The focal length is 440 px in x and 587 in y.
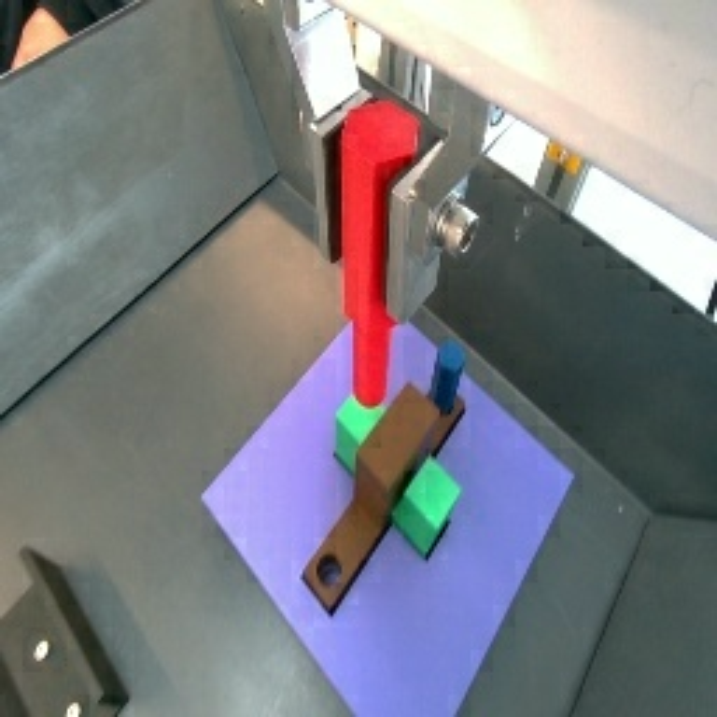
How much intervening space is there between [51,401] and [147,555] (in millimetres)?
180

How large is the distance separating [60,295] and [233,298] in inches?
7.34

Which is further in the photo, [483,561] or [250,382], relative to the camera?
[250,382]

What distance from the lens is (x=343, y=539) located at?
34.8cm

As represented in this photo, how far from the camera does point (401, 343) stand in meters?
0.436

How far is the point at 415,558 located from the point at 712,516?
26.5 centimetres

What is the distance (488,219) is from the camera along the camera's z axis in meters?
0.403

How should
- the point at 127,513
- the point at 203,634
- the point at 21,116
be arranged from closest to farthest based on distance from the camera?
the point at 203,634
the point at 127,513
the point at 21,116

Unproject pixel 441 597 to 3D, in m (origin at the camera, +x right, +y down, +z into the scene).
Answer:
(0.071, 0.140, 0.339)

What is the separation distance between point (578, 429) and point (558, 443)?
0.86 inches

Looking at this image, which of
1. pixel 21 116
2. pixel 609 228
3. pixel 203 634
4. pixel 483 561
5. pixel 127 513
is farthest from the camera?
pixel 609 228

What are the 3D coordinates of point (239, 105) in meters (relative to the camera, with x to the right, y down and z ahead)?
(-0.147, -0.251, 0.575)

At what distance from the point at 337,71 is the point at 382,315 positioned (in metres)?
0.061

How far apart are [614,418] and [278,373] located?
0.336m

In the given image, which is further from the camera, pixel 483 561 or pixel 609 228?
pixel 609 228

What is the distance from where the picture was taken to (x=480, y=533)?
360 millimetres

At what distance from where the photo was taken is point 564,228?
1.167ft

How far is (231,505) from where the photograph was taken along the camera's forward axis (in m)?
0.367

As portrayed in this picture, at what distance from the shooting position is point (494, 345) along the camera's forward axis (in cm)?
47.2

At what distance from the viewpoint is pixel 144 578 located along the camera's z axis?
1.292 ft

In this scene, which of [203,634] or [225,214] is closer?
[203,634]

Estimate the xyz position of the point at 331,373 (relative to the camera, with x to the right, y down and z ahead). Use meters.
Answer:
(-0.018, 0.011, 0.421)

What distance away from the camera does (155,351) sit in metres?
0.493
